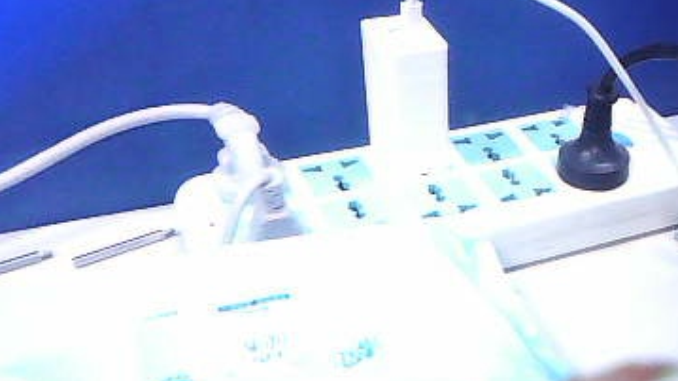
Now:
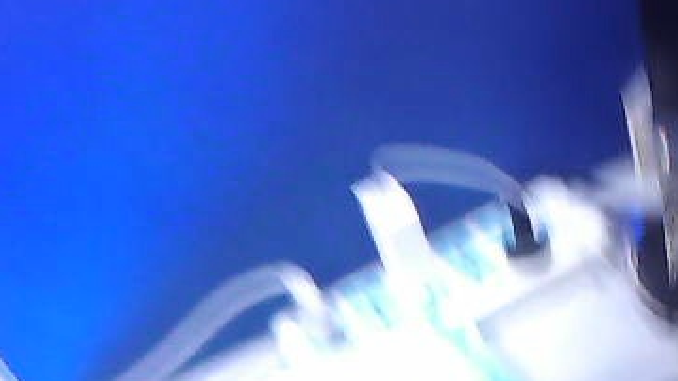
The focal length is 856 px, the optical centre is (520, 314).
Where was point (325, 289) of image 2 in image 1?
[277, 159]
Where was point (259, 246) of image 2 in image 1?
[185, 52]
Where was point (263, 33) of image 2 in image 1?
out of view
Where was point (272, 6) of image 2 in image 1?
out of view
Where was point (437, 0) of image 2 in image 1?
out of view
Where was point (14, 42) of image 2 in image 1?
out of view
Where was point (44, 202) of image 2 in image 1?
out of view
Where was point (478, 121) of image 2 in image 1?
out of view
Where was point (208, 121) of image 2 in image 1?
out of view
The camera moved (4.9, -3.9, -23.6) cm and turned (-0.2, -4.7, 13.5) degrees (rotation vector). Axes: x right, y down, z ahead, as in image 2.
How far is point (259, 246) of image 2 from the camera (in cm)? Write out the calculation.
Same point in image 1: (185, 52)
Lens distortion: small
Corrected for the turn = (185, 52) rotated by (0.2, 4.7, -13.5) degrees = (213, 132)
Disparity in y = 132 - 246 = -114 px
Pixels from centre = 132 - 314 = -182 px
Depth = (focal length * move down - pixels from centre * move ahead) / disparity = (856 * (-3.9) - (-182) * (-23.6)) / (-114) = (-3338.4 - 4295.2) / (-114) = -7633.6 / (-114) = 67.0 cm
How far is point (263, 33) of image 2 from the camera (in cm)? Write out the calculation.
Same point in image 1: out of view, so can't triangulate
Depth ≈ 59.6 cm
